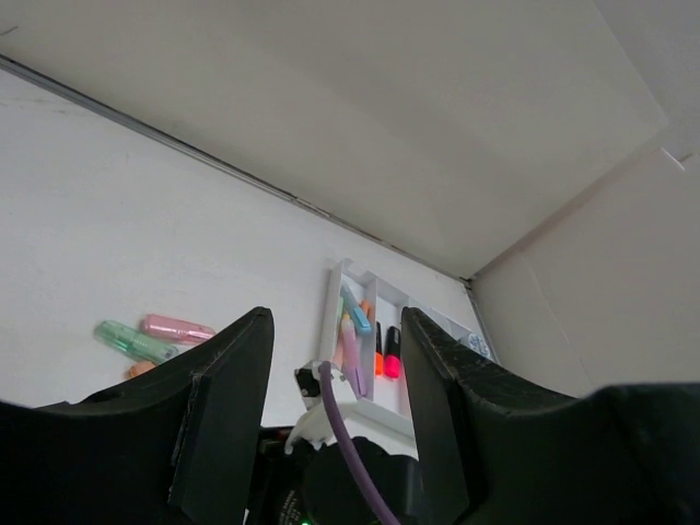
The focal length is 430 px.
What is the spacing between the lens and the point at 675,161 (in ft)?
2.811

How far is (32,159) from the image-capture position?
0.512m

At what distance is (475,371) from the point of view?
87mm

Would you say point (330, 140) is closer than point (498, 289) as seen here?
Yes

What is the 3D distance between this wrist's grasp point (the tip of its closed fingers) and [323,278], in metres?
0.595

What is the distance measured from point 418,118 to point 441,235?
32.8 centimetres

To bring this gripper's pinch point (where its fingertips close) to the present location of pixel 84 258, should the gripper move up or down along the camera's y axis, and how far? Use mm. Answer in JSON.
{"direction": "up", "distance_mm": 28}

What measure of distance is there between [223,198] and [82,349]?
0.341 metres

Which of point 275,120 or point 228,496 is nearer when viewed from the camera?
point 228,496

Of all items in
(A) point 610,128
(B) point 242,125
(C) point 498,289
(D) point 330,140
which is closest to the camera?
(B) point 242,125

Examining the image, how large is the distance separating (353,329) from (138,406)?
1.981 ft

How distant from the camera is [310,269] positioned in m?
0.734

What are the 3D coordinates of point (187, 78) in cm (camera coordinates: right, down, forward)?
(-25.0, -28.8, 64.1)

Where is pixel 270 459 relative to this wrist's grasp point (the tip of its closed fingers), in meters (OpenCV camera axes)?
(-0.057, 0.130, 0.177)

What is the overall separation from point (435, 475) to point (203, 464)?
4.7cm

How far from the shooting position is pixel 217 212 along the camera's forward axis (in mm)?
666

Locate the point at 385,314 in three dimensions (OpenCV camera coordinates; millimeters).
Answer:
(60, 84, 790)

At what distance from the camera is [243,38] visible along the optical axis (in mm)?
612

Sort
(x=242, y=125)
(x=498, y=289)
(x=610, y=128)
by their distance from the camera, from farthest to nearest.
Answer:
(x=498, y=289) → (x=610, y=128) → (x=242, y=125)

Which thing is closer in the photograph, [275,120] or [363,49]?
[363,49]

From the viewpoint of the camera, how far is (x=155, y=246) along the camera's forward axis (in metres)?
0.554

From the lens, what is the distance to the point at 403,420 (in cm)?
62.3

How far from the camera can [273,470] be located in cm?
32.5

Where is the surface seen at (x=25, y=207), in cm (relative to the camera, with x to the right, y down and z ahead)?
(-36.4, -6.8, 47.1)

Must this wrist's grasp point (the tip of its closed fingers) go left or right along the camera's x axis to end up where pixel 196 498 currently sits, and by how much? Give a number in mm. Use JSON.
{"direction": "left", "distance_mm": 23}

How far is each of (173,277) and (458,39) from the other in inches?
21.63

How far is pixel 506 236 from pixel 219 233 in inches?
27.81
